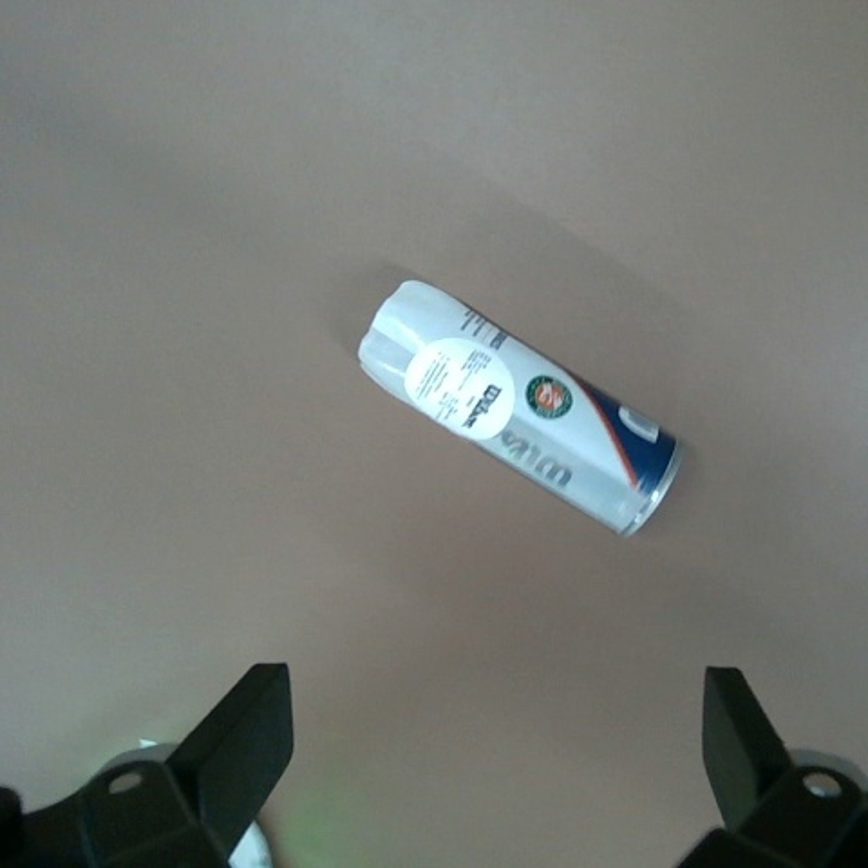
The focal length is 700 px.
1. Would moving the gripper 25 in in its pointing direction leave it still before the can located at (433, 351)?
No
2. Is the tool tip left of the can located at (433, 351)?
No
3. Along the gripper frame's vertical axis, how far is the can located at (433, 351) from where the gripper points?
3.7 in up
